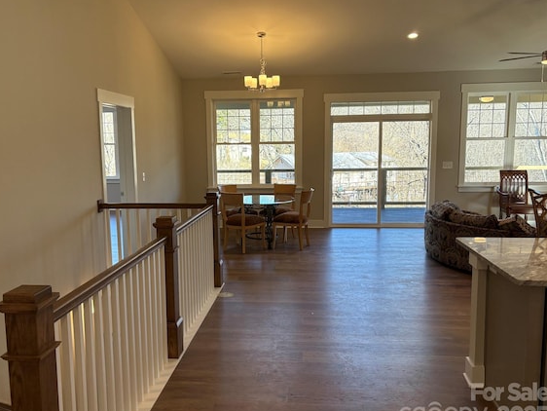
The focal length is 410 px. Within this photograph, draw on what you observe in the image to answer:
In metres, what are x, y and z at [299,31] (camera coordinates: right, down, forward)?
(0.36, -2.42, 5.80)

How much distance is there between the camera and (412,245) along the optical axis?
6247 mm

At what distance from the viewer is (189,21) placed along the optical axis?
5.52m

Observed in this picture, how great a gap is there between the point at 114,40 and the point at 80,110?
120cm

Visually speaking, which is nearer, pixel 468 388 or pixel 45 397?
pixel 45 397

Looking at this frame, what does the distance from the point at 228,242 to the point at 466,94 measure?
15.8ft

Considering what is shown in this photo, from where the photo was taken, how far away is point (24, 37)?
3211mm

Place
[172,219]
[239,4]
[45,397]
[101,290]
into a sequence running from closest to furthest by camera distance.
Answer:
[45,397] < [101,290] < [172,219] < [239,4]

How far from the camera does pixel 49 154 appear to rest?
3509 mm

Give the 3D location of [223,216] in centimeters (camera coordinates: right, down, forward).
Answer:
(-73, 16, 597)

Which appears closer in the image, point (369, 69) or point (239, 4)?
point (239, 4)

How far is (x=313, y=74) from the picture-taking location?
7361mm

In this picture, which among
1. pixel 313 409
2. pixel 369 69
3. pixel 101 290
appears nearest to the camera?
pixel 101 290

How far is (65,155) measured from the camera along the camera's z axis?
377 centimetres

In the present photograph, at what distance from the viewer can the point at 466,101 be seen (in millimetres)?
7303

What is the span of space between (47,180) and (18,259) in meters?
0.74

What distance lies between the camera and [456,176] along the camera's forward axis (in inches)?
295

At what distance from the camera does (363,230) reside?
748cm

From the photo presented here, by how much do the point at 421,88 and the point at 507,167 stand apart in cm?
208

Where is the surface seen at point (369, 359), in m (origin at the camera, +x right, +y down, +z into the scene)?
(0.65, 1.05, 2.85)

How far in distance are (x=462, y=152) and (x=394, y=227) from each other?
1.75 m

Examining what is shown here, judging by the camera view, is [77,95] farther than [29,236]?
Yes

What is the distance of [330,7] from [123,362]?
15.5 ft
